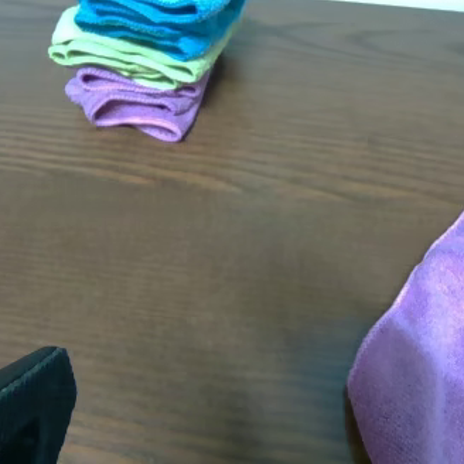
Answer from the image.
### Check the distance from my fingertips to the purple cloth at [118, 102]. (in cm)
30.8

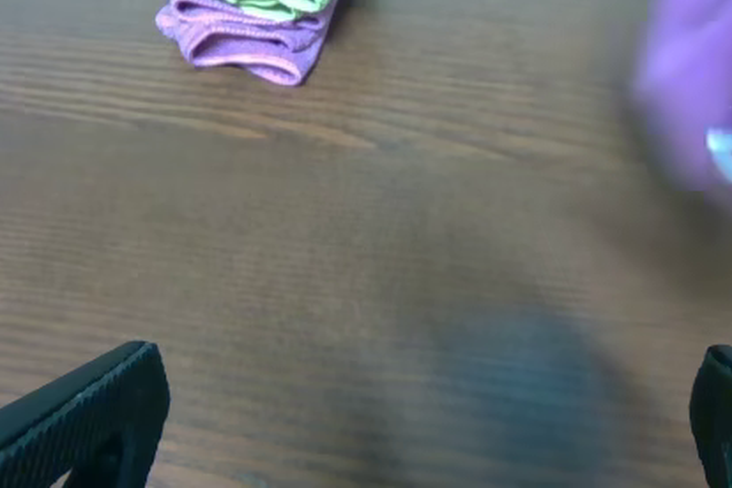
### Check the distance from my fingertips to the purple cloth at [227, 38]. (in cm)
30.6

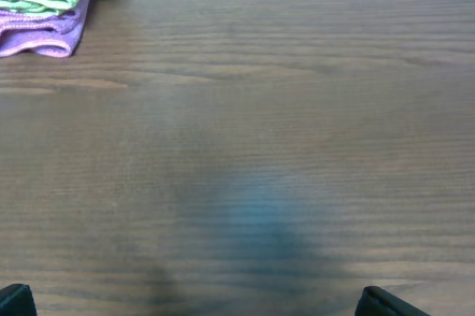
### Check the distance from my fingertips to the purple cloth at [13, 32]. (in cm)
32.0

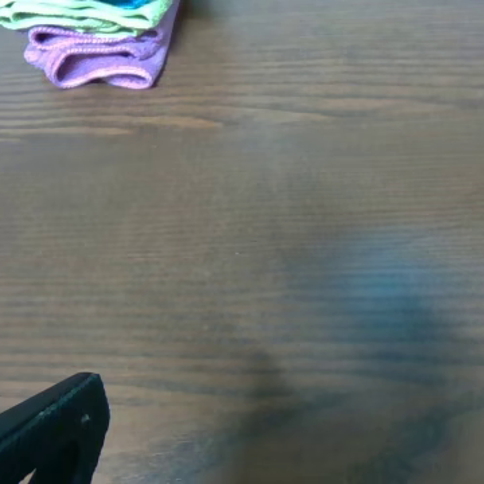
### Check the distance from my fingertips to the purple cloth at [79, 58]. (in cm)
32.0

